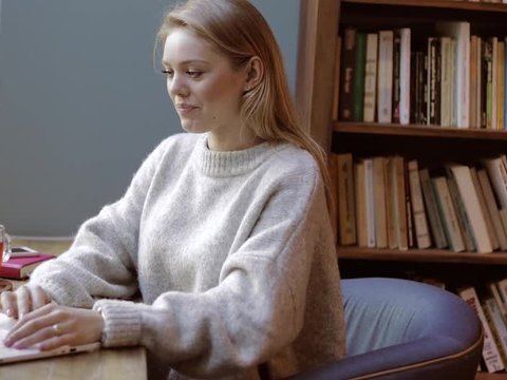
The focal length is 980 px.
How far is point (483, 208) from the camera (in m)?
2.715
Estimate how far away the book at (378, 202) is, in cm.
269.3
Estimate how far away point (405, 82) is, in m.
2.639
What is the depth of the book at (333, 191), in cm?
268.8
